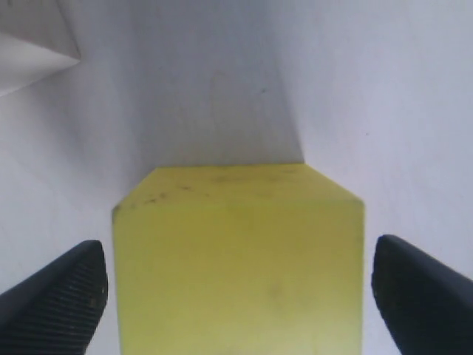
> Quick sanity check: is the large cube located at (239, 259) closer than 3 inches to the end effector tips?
Yes
